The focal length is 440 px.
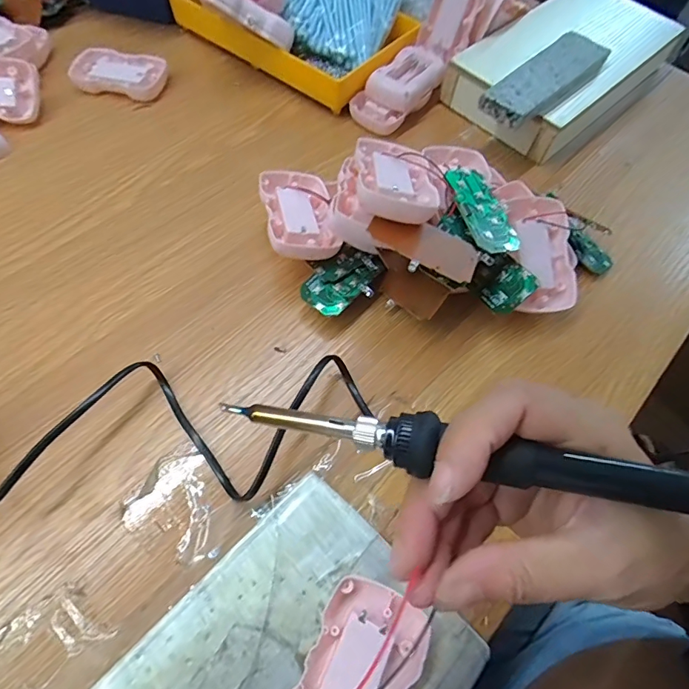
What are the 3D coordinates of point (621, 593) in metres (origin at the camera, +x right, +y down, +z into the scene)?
(0.089, 0.080, 0.141)

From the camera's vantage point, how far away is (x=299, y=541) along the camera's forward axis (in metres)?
0.259

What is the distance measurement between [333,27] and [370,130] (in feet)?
0.371

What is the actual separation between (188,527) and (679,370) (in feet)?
4.074

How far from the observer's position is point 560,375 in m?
0.337

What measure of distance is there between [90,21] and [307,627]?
638 millimetres

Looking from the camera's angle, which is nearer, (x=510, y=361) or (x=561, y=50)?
(x=510, y=361)

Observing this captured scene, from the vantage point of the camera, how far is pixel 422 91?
441 millimetres

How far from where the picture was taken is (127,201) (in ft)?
1.246

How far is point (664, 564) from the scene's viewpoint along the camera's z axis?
146 millimetres

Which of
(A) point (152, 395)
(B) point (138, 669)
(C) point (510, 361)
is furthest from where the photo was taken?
(C) point (510, 361)

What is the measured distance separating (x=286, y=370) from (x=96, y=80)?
36.7 cm

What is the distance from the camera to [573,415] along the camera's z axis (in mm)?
148

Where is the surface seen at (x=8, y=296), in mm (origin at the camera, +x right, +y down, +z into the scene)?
(-257, -37, 337)

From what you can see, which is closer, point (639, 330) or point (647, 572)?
point (647, 572)

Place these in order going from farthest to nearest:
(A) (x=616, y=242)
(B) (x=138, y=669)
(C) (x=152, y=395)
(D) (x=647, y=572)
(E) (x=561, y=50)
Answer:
(E) (x=561, y=50) → (A) (x=616, y=242) → (C) (x=152, y=395) → (B) (x=138, y=669) → (D) (x=647, y=572)

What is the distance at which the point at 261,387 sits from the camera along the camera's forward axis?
31.2 centimetres

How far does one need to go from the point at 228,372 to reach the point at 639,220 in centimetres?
38.9

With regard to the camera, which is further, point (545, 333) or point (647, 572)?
point (545, 333)

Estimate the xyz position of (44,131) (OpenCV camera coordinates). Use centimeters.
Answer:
(-28.1, -20.0, 41.4)

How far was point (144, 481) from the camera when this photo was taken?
0.903ft

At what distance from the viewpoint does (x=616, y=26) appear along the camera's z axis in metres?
0.473

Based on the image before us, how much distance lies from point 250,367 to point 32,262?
201 mm
